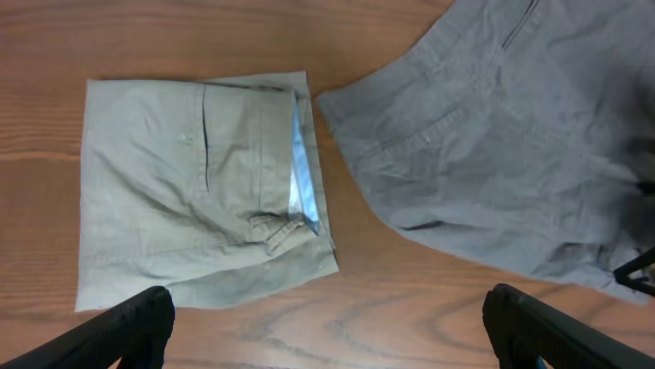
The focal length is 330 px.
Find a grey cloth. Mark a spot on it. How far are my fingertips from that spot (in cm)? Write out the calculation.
Where the fingertips would meet: at (326, 302), depth ≈ 9.5 cm
Grey cloth: at (485, 131), depth ≈ 44.9 cm
Ahead = object depth - fingertip depth = 44.9 - 9.5 = 35.4 cm
Right of the fingertips ≈ 21.2 cm
Down from the fingertips ≈ -10.6 cm
Distance = sqrt(ahead^2 + right^2 + down^2) = sqrt(35.4^2 + 21.2^2 + (-10.6)^2) = 42.6 cm
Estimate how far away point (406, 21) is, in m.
0.48
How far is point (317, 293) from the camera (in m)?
0.40
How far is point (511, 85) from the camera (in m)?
0.47
